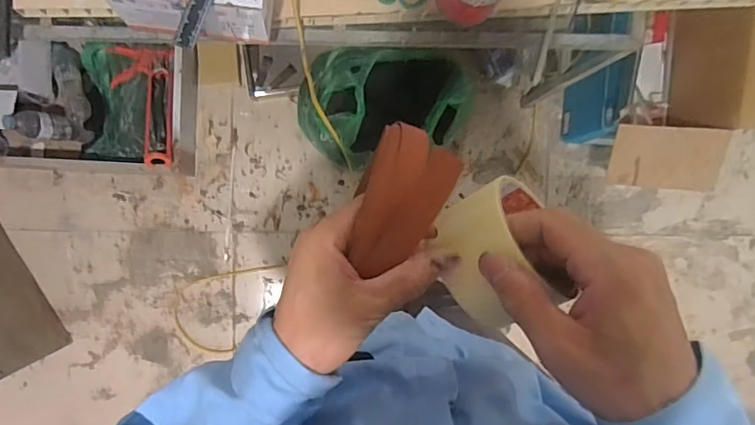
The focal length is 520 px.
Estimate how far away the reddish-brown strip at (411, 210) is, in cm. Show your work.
Endpoints: (426, 134), (361, 278)
Real span ≈ 9.2 cm
Span in pixels = √((426 - 361)² + (278 - 134)²) = 158 px
Depth = focal length × real span / span in pixels = 520 × 9.2 / 158 = 30.3 cm
